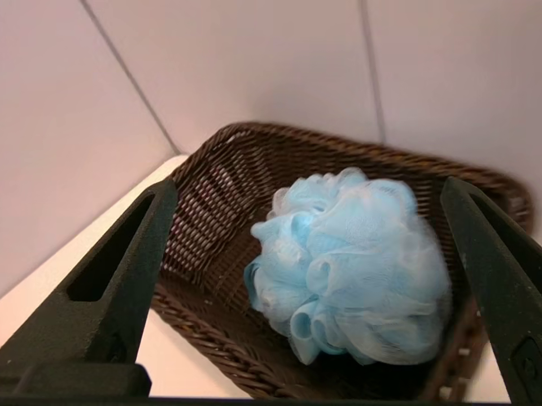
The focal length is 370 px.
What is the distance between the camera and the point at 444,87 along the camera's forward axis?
23.0 centimetres

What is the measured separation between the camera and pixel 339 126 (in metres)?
0.319

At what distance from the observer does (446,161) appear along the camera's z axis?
25.9cm

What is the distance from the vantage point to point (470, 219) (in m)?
0.101

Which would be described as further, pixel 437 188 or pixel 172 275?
pixel 172 275

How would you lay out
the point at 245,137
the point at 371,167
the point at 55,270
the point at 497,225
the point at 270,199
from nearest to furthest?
the point at 497,225 → the point at 371,167 → the point at 245,137 → the point at 270,199 → the point at 55,270

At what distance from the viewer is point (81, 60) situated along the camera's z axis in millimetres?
484

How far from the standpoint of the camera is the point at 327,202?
0.248 meters

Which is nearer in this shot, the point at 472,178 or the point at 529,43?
the point at 529,43

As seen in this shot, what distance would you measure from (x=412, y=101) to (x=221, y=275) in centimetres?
24.4

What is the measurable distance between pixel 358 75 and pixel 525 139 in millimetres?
117

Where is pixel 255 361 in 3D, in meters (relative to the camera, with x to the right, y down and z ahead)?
(-0.009, 0.093, 0.215)

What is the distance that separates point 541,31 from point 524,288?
167 millimetres

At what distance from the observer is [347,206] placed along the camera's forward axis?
0.752ft

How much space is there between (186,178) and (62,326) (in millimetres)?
314

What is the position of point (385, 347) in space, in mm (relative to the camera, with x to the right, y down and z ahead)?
(67, 85, 212)

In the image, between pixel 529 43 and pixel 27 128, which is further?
pixel 27 128

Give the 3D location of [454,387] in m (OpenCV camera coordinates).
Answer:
(0.087, 0.087, 0.170)

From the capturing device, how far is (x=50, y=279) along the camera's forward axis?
0.489m

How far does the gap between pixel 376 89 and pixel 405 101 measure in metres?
0.023

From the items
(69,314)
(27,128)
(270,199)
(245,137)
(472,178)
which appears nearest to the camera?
(69,314)

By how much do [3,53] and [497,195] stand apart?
521 millimetres

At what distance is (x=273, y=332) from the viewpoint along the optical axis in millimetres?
310
